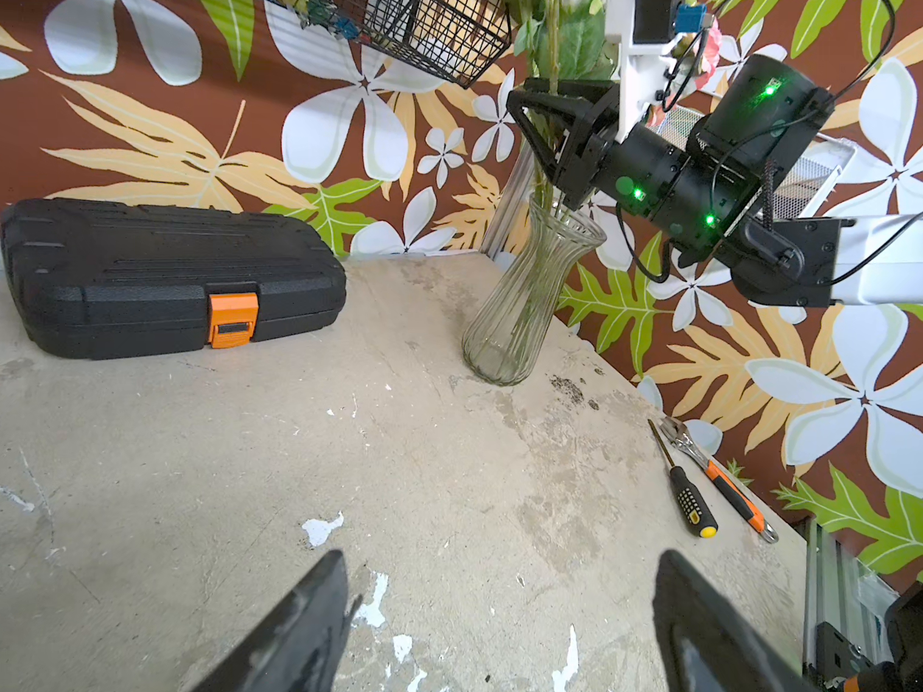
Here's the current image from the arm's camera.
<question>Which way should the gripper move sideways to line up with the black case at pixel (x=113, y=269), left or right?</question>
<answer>left</answer>
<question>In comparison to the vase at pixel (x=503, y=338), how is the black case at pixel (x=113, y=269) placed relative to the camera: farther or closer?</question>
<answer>closer</answer>
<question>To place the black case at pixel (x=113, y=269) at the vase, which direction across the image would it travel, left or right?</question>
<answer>right</answer>
